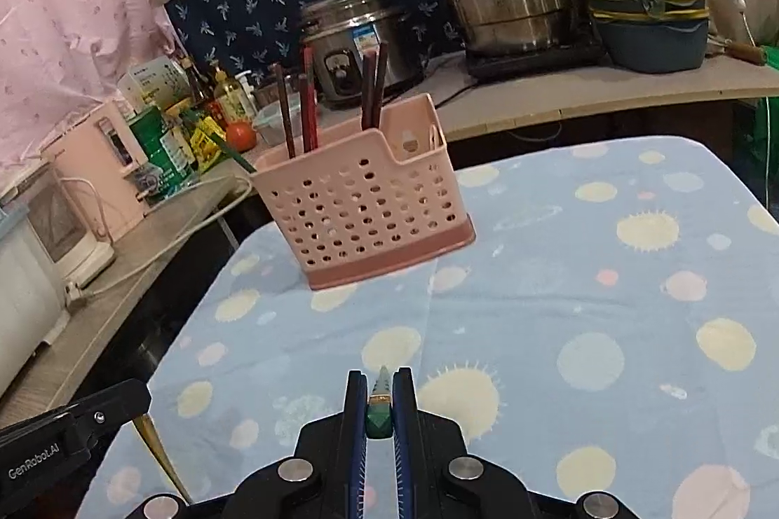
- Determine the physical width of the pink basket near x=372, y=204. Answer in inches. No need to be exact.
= 7
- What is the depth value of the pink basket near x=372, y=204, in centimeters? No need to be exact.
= 41
